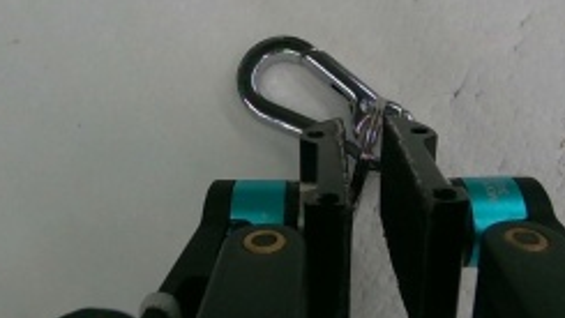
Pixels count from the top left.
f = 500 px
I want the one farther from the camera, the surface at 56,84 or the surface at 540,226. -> The surface at 56,84 is farther.
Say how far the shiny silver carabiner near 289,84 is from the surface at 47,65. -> I get 6.7 cm.
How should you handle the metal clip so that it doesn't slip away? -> Grip it firmly and move slowly, since its smooth, rounded metal could slide or twist between your jaws.
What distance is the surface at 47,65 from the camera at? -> Close to 14.0 cm.
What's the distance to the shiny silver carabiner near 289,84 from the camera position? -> Roughly 13.3 cm from the viewpoint.
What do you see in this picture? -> The black jaws of a gripper with teal parts are around one end of a shiny metal carabiner, against a pale grey surface.
